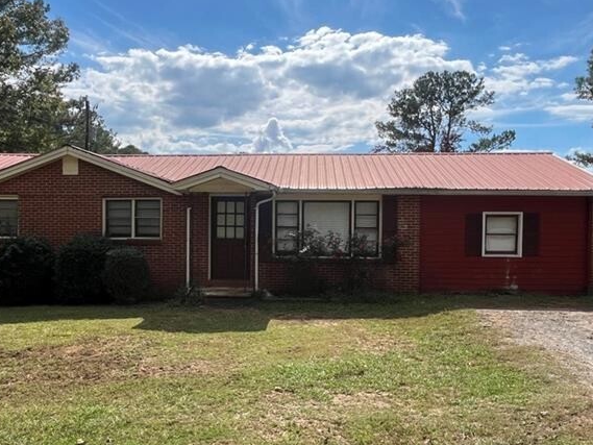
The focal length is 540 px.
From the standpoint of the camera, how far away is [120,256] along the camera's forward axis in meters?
11.5

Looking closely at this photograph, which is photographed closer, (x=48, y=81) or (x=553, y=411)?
(x=553, y=411)

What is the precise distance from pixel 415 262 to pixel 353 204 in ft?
6.64

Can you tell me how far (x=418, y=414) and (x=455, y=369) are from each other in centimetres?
176

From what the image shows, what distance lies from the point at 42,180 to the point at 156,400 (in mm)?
9448

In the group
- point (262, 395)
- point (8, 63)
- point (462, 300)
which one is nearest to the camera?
point (262, 395)

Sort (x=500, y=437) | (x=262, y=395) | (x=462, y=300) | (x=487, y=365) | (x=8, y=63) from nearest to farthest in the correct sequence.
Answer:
1. (x=500, y=437)
2. (x=262, y=395)
3. (x=487, y=365)
4. (x=462, y=300)
5. (x=8, y=63)

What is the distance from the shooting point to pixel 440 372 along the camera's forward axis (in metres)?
6.32

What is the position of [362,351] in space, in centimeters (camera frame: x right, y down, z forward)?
(89, 178, 738)

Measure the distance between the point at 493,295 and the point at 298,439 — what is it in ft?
32.4

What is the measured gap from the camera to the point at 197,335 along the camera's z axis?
27.5ft

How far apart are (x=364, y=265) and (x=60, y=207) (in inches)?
294

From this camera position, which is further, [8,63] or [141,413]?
[8,63]

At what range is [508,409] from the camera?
4993 mm

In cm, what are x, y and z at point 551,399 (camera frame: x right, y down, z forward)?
(242, 169, 522)

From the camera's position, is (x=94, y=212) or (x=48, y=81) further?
(x=48, y=81)

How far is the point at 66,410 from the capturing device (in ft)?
15.9

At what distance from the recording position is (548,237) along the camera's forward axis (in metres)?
13.4

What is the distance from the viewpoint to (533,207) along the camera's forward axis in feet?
44.0

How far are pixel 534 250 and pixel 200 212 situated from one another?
8116 millimetres

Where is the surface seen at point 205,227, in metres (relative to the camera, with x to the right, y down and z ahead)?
(-2.21, 0.13, 12.89)

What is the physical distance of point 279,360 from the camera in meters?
6.80

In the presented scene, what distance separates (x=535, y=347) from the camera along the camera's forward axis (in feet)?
24.7
